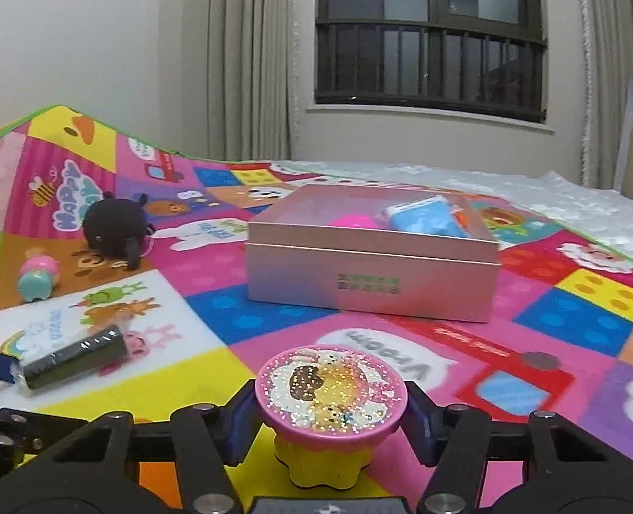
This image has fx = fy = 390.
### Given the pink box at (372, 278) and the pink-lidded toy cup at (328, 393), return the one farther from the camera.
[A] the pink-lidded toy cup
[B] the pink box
[B] the pink box

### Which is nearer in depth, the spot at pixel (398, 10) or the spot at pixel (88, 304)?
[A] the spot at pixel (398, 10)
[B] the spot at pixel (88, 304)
[B] the spot at pixel (88, 304)

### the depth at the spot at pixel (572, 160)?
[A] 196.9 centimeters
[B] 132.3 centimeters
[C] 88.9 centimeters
[A] 196.9 centimeters

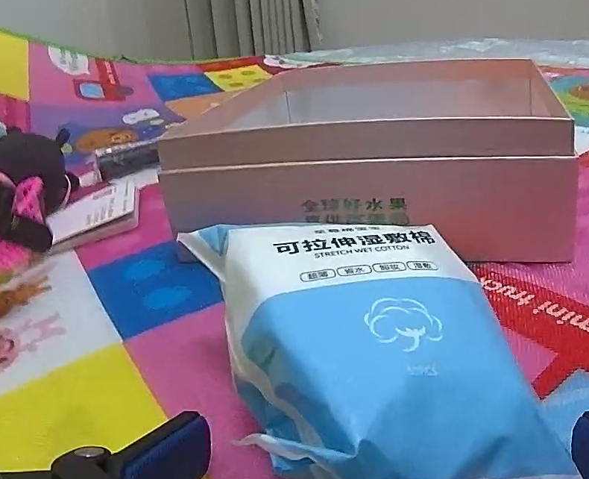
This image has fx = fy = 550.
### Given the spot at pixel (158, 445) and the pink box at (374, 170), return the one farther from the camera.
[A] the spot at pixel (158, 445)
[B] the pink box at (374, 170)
[B] the pink box at (374, 170)

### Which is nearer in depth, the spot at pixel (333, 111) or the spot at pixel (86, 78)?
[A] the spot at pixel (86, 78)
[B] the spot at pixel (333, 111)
[B] the spot at pixel (333, 111)

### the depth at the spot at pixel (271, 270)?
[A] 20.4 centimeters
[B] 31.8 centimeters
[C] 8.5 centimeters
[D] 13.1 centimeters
[D] 13.1 centimeters

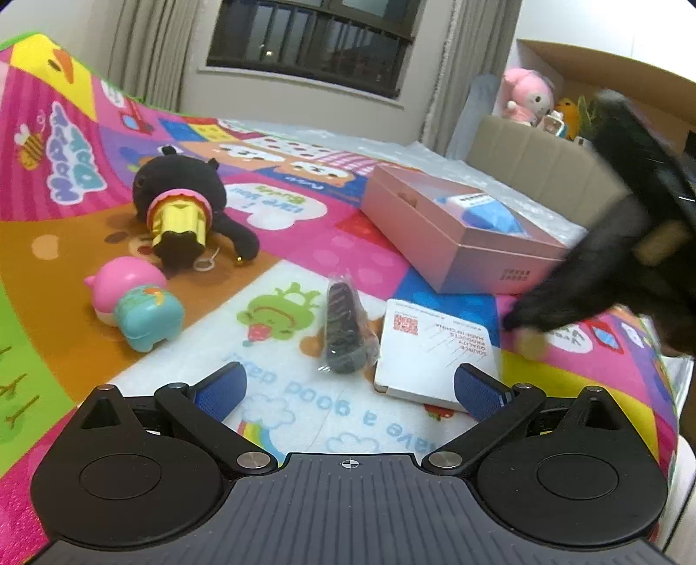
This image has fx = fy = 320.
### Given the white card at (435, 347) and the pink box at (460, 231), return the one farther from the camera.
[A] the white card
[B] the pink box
[B] the pink box

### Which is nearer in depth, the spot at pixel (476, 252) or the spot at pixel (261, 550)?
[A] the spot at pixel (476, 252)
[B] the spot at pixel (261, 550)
[B] the spot at pixel (261, 550)

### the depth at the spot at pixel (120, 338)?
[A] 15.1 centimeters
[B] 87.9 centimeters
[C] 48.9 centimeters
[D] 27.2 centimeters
[A] 15.1 centimeters

